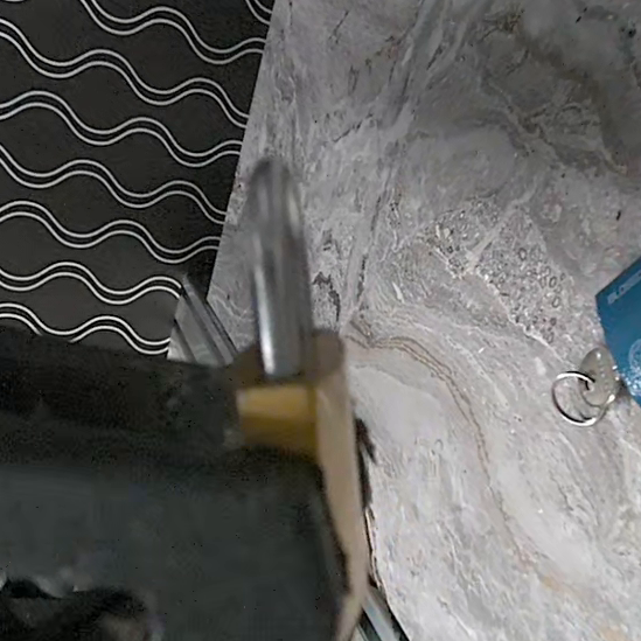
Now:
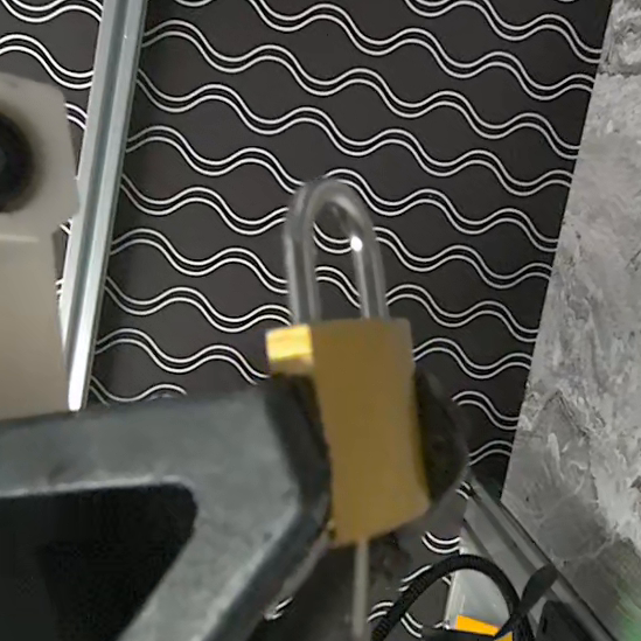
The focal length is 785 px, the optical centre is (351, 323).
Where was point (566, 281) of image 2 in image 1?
[277, 57]
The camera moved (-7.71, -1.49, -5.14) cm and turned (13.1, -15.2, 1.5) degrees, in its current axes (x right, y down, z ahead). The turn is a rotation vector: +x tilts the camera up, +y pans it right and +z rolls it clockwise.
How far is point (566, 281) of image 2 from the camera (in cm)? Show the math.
In image 1: (277, 57)
Lens distortion: small, but non-square pixels can throw off triangulation
Estimated depth: about 63.6 cm
